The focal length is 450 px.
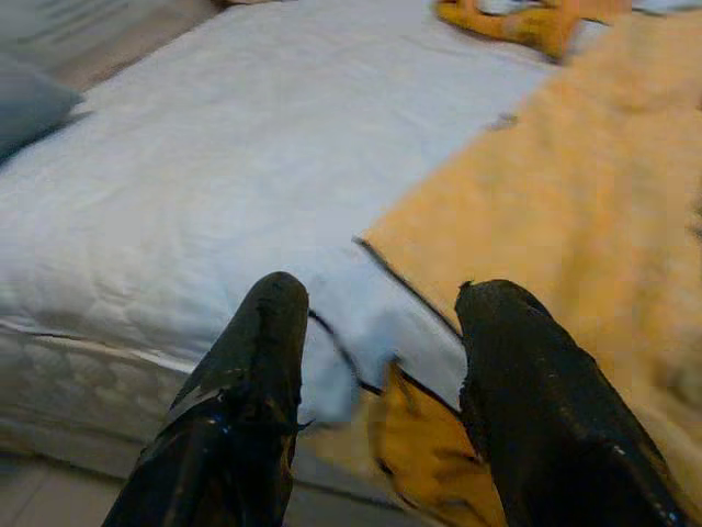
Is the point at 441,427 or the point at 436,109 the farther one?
the point at 436,109

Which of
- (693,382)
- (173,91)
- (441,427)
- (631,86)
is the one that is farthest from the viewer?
(173,91)

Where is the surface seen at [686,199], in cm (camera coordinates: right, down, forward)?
(24.1, -4.3, 31.7)

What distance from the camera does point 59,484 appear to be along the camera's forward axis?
889mm

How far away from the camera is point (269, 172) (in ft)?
1.682

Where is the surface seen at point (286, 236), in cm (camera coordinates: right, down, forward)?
(-6.3, -2.2, 42.1)

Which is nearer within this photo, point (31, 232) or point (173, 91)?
point (31, 232)

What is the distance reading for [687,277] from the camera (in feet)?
0.926

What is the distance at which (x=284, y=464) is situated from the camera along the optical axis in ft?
0.226

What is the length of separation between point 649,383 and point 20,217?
0.680 m

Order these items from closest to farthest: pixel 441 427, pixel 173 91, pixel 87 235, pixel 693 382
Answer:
pixel 693 382 → pixel 441 427 → pixel 87 235 → pixel 173 91

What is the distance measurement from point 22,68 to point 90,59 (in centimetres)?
25.8

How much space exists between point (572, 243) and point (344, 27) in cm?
75.0

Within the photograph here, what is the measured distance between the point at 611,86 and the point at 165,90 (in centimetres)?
73.6

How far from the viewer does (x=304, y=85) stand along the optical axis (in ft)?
2.289

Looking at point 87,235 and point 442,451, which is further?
point 87,235

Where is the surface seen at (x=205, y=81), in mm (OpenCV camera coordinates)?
(-273, -328, 811)

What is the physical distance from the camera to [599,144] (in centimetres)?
37.6

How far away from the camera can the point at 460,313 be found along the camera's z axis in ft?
0.330

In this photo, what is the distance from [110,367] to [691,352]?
522mm

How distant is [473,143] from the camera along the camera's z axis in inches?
16.23

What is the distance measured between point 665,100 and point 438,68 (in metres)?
0.319

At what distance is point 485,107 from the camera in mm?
517
